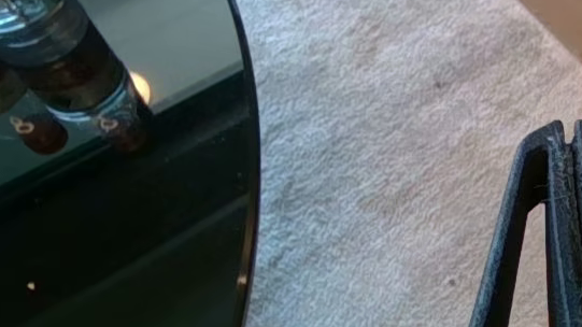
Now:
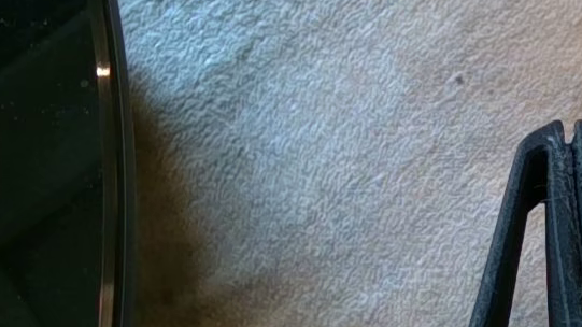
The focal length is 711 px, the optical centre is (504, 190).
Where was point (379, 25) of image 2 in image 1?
[388, 239]
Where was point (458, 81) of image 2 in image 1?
[451, 283]
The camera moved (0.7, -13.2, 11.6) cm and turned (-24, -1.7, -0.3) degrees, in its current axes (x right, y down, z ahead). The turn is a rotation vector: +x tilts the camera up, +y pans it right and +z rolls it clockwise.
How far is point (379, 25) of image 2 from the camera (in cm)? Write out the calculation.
Same point in image 1: (388, 239)
Lens distortion: small
Corrected for the turn = (388, 239) rotated by (24, 1.7, 0.3) degrees = (404, -70)
Parallax in y = -70 − 25 = -95 px
Pixels from centre = -70 − 190 = -260 px
Depth = (focal length × move down − pixels from centre × move ahead) ÷ parallax = (711 × (-13.2) − (-260) × 11.6) ÷ (-95) = (-9385.2 − (-3016)) ÷ (-95) = -6369.2 ÷ (-95) = 67.0 cm
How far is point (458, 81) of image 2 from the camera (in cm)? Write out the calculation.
Same point in image 1: (451, 283)
Lens distortion: small
Corrected for the turn = (451, 283) rotated by (24, 1.7, 0.3) degrees = (471, -21)
Parallax in y = -21 − 81 = -102 px
Pixels from centre = -21 − 190 = -211 px
Depth = (focal length × move down − pixels from centre × move ahead) ÷ parallax = (711 × (-13.2) − (-211) × 11.6) ÷ (-102) = (-9385.2 − (-2447.6)) ÷ (-102) = -6937.6 ÷ (-102) = 68.0 cm
